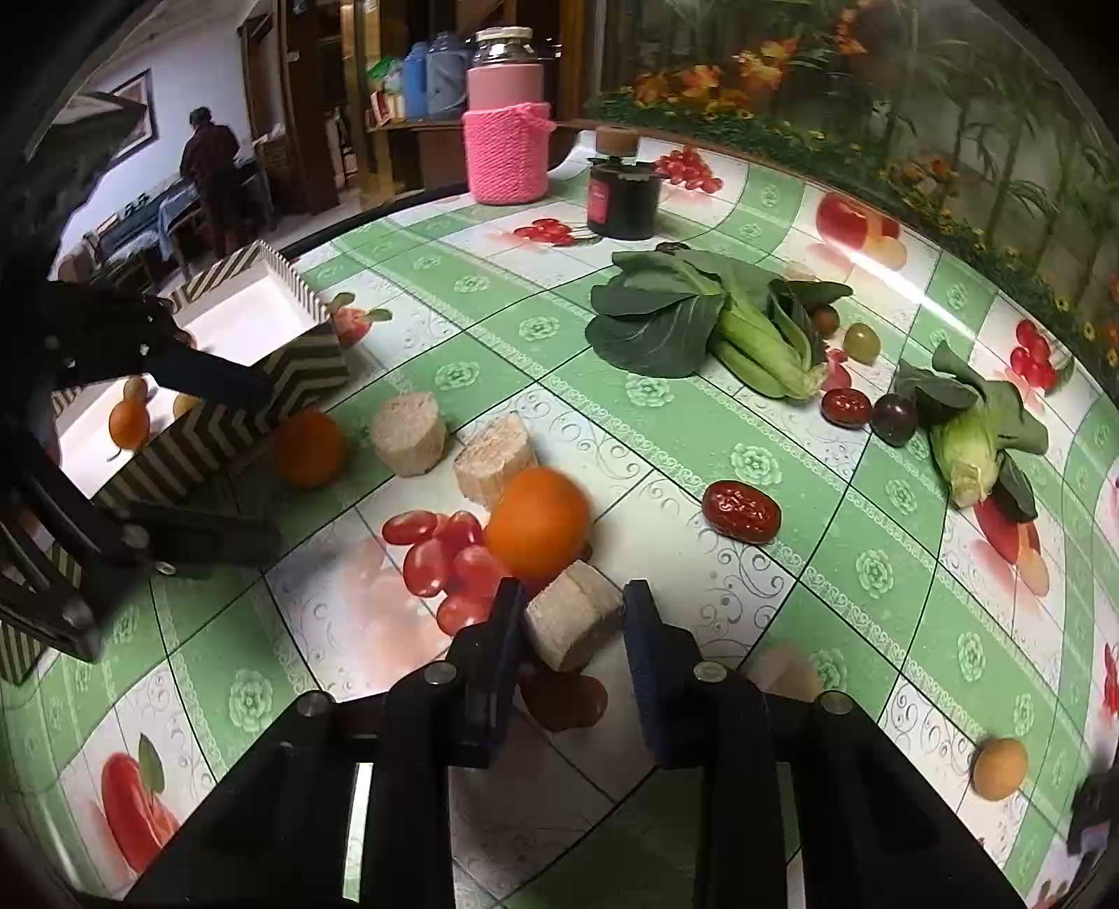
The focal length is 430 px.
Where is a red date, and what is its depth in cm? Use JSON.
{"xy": [742, 511], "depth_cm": 13.5}
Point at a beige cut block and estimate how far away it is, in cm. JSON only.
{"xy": [575, 624], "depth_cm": 10.4}
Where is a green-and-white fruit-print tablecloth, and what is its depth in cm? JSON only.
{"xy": [770, 448], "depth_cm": 17.1}
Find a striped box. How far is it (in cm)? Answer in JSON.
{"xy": [210, 427], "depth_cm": 13.7}
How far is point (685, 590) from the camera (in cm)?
13.3
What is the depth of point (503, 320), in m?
0.22
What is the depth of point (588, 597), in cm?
10.7
